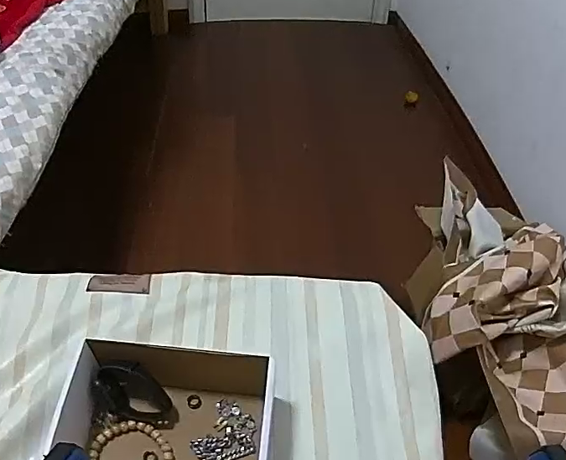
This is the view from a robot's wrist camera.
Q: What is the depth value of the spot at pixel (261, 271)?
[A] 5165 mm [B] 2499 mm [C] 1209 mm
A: C
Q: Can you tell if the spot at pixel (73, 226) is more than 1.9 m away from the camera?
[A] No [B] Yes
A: A
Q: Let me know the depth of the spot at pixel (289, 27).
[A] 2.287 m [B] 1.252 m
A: A
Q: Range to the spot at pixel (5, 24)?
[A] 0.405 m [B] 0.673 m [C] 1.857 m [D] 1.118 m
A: D
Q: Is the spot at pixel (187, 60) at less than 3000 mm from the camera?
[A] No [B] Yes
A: B
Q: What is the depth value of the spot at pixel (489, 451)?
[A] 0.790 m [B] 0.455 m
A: A
